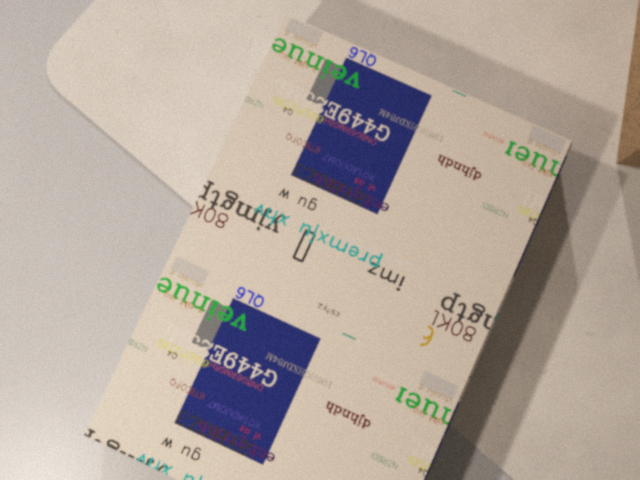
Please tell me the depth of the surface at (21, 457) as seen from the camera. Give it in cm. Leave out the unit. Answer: 41.5
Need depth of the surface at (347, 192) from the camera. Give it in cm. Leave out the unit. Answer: 39.8
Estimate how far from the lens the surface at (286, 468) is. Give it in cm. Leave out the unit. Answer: 38.5
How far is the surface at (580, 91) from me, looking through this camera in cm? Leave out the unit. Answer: 43.2
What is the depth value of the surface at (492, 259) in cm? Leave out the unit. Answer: 39.5
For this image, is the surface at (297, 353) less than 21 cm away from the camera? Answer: Nope.
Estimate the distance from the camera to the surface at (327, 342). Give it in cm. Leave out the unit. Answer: 39.1
